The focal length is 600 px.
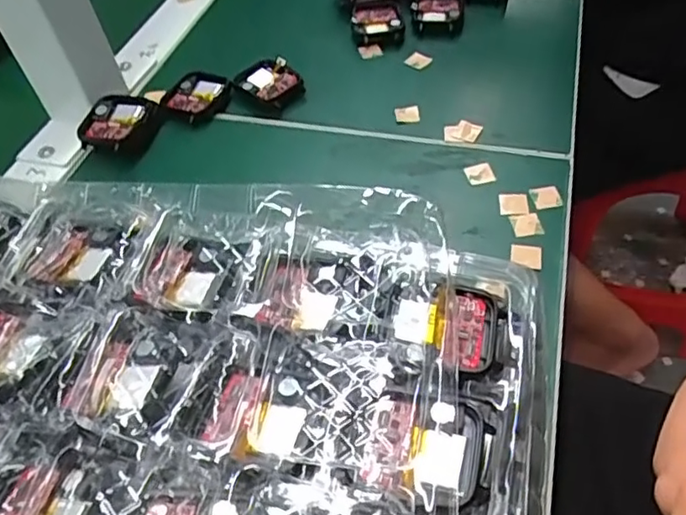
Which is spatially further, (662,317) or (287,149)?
(662,317)

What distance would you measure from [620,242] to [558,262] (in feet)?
3.660

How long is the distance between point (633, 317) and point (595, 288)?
0.108 meters

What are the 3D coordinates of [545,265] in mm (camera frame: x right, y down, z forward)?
(103, 4, 305)

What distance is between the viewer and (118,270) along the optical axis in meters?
0.235

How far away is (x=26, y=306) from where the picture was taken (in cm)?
23.3

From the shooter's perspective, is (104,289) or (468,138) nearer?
(104,289)

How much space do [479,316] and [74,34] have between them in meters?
0.294

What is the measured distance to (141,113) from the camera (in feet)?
1.244

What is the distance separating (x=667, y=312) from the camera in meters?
1.020

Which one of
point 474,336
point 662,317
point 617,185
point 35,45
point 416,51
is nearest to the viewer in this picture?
point 474,336

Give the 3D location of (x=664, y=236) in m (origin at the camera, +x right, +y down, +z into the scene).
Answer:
(0.702, -0.046, 1.298)

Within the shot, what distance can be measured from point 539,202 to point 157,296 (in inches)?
8.25

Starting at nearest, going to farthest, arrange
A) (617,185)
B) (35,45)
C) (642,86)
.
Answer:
(35,45) < (642,86) < (617,185)

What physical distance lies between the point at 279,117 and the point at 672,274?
108.1 cm

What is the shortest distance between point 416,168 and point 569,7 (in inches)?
9.40

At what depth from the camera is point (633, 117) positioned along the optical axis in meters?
0.716

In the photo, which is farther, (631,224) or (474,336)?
(631,224)

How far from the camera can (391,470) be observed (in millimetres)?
199

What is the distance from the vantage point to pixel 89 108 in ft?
1.283

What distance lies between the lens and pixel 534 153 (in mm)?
358

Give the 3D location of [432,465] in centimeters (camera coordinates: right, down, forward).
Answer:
(2.9, 6.9, 19.9)

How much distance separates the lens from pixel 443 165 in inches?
13.95
